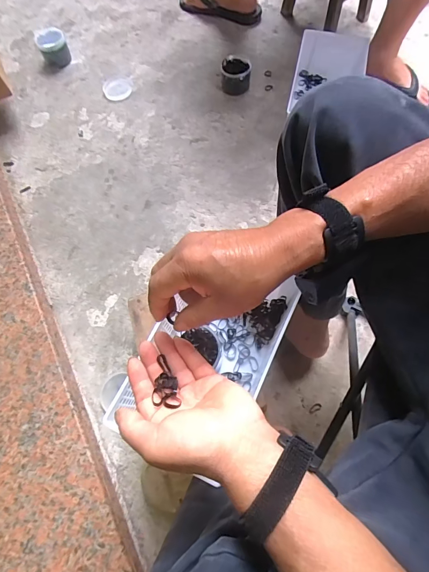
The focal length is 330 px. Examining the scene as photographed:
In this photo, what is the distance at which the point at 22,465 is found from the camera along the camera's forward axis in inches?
23.22

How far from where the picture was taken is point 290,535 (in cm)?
22.1

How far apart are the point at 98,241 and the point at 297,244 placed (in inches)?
25.76

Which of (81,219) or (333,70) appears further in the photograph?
(333,70)

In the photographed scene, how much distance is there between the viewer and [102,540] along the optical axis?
1.782 ft

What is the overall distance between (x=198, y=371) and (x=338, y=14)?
4.265 ft

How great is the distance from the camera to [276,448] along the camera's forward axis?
0.253 m

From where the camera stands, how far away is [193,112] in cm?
94.7

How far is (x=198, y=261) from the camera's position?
0.871ft

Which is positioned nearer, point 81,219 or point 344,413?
point 344,413

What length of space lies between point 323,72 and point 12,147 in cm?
91.8

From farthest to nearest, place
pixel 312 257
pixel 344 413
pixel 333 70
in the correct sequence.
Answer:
pixel 333 70 > pixel 344 413 > pixel 312 257

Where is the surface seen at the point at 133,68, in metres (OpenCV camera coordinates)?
(-0.248, -0.661, 1.012)

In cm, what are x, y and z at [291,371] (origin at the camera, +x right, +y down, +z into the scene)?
(15.8, 17.5, 68.0)

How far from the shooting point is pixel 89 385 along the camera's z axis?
0.691 meters

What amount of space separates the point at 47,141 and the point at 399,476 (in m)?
1.074

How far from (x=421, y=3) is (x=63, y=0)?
111.2 cm

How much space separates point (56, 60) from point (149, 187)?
553mm

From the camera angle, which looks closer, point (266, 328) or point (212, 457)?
point (212, 457)

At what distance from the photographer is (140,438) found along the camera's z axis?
26.6cm

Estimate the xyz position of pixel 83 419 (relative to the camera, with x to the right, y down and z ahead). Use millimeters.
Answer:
(-247, 253, 629)

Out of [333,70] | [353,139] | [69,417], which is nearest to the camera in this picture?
[353,139]

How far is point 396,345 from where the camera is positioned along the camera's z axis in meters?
0.369
